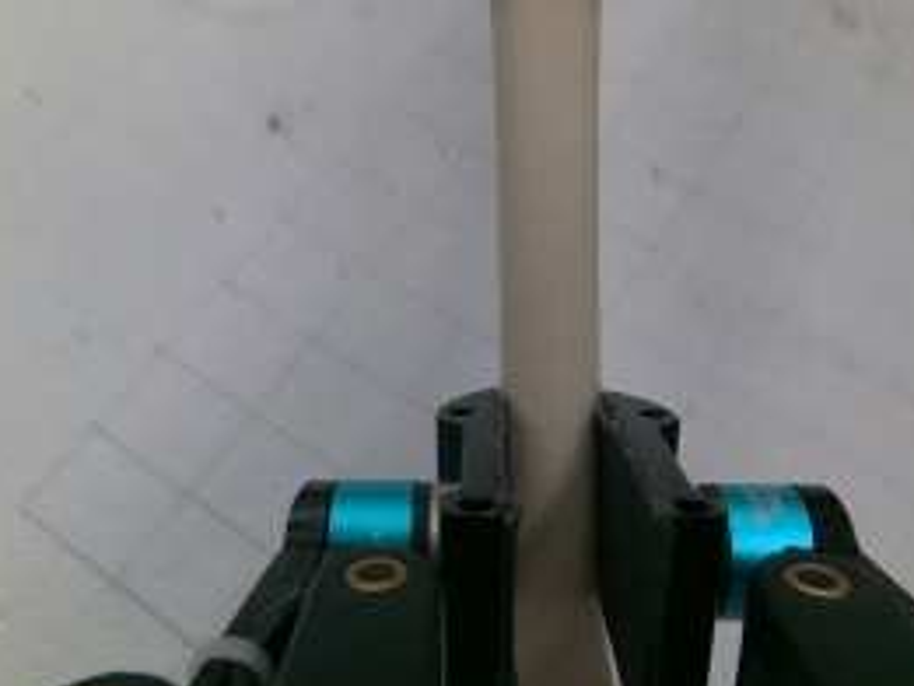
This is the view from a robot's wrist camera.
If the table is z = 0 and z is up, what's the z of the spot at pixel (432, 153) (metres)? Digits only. 0.000
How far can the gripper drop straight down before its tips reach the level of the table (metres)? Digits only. 0.033
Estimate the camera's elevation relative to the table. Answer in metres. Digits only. 0.142
